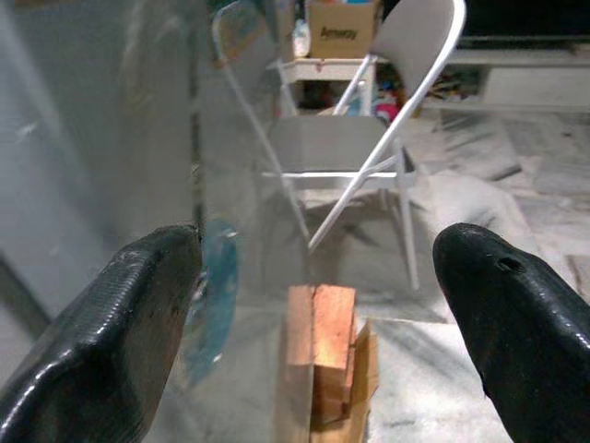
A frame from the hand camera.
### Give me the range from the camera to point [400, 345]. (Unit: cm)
Point [400, 345] sits about 95.2 cm away.

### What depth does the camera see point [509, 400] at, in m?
It's about 0.070 m away.

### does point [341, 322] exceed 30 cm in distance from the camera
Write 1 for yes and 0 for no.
1

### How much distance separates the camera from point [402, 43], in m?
0.884 m, roughly.

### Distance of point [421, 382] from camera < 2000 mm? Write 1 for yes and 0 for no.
1

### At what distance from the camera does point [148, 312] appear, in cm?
About 6.8 cm from the camera.

